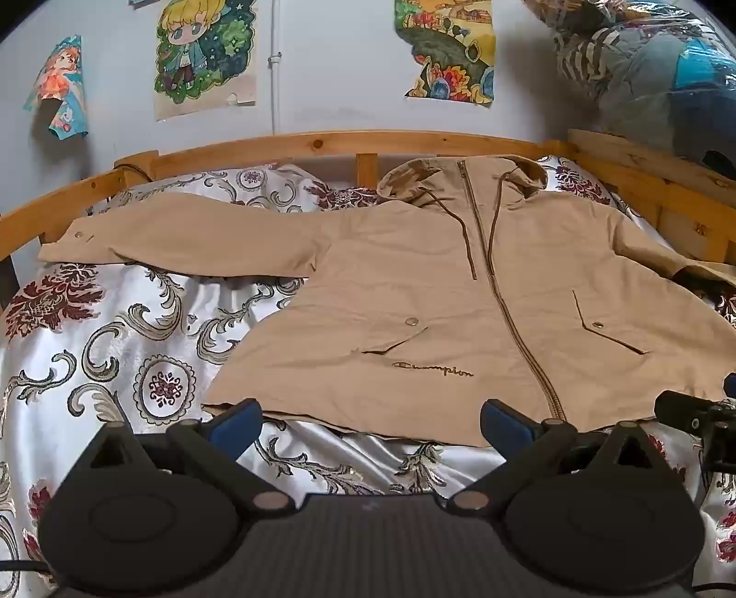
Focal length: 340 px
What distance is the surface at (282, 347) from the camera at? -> About 0.328 metres.
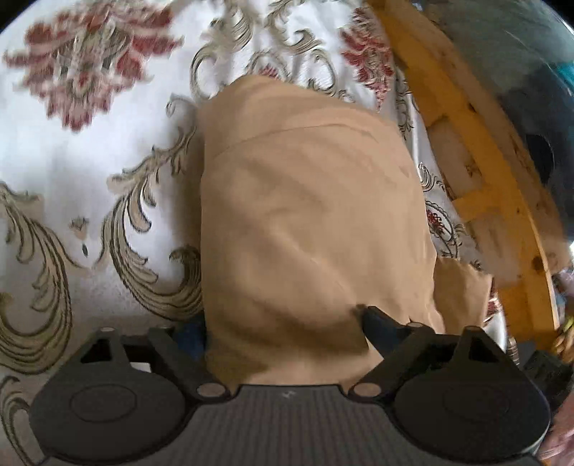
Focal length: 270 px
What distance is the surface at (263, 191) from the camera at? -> About 0.126 metres.
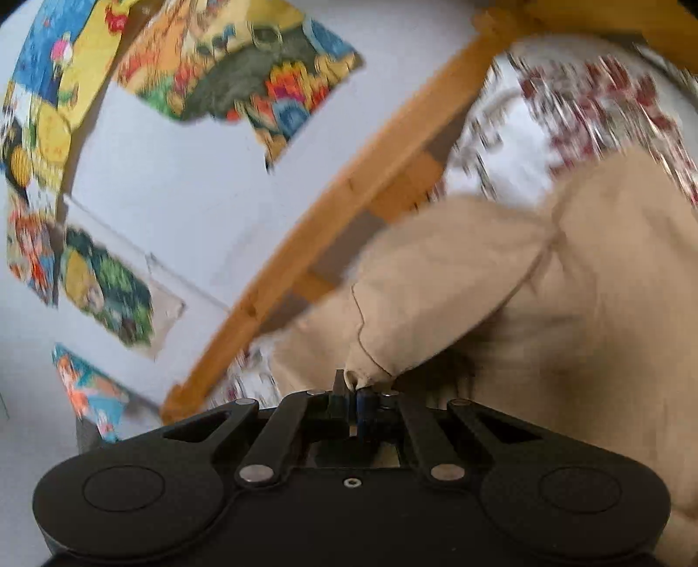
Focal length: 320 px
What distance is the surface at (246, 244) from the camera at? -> About 0.578 metres.
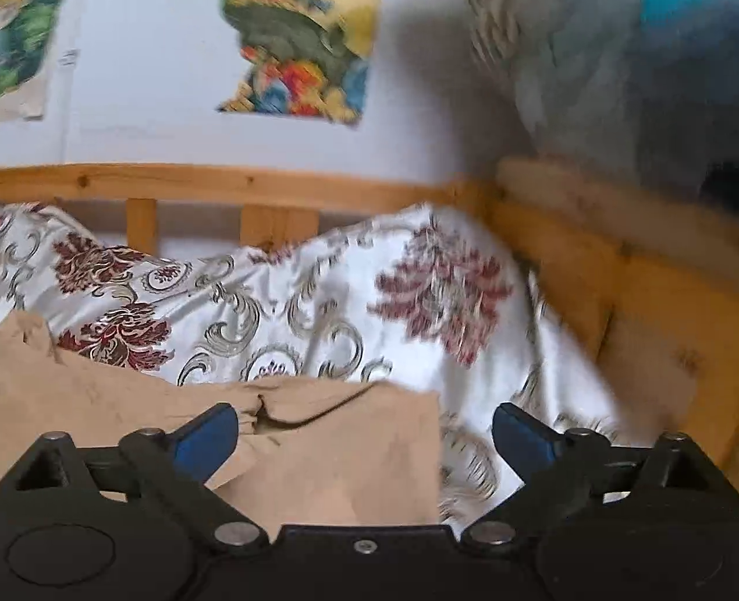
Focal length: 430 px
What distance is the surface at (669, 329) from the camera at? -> About 0.294 metres.
